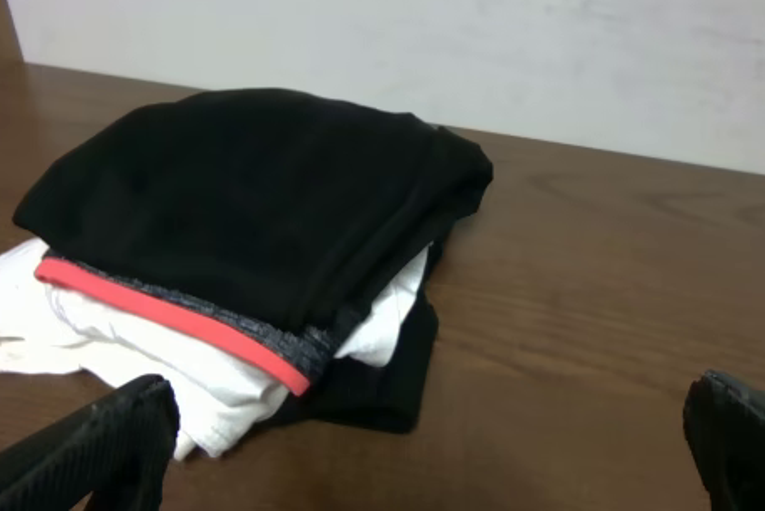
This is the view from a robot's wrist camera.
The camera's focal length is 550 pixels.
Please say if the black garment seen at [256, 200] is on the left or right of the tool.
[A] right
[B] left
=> B
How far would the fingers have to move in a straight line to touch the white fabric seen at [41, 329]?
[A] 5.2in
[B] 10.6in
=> B
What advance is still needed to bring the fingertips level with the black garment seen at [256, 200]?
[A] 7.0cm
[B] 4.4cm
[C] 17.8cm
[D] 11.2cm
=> C
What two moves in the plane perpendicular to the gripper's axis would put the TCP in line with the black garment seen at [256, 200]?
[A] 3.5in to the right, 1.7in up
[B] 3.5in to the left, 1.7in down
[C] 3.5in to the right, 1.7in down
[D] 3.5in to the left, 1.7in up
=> B
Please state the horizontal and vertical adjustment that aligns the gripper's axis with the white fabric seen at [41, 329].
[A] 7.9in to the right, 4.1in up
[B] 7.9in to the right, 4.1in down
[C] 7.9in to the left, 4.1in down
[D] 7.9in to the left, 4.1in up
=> C
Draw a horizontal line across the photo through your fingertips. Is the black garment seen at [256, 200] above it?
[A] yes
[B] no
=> A
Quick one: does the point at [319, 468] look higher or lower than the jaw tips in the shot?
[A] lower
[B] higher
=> A
